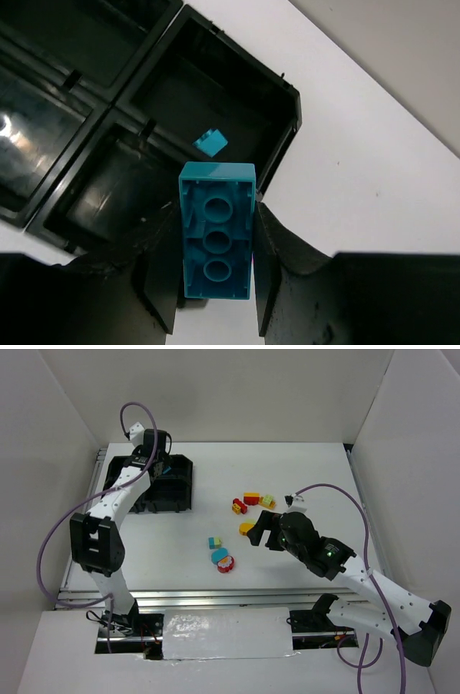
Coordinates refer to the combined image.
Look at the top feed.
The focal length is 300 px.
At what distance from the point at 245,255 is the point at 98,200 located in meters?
0.22

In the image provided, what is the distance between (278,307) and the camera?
64 mm

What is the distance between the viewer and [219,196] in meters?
0.13

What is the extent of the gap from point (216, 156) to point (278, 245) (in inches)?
10.90

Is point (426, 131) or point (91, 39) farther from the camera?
point (426, 131)

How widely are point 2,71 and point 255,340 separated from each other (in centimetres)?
40.0

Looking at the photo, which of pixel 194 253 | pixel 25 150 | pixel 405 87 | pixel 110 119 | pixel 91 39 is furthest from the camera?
pixel 405 87

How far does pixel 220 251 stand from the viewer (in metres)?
0.14

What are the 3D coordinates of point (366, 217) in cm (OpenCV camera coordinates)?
(19.5, 6.5, 43.1)

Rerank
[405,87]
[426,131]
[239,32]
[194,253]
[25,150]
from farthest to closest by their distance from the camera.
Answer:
[426,131], [405,87], [239,32], [25,150], [194,253]

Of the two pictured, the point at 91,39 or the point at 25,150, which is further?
the point at 91,39

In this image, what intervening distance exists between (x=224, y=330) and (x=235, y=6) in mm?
399

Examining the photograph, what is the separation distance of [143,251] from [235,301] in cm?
30.7

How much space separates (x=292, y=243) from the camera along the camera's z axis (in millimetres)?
91

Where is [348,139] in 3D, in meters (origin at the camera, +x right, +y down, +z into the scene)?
(0.169, -0.046, 0.430)

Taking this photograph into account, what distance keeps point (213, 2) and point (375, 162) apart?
0.32 meters

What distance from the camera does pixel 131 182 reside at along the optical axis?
32.4 cm

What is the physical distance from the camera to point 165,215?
120 millimetres

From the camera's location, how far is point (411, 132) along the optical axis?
47.3 cm

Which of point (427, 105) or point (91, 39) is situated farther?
point (427, 105)

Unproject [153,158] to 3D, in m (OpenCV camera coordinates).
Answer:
(-0.083, -0.016, 0.327)

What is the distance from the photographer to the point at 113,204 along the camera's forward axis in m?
0.32

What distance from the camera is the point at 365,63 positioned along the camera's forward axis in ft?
1.45
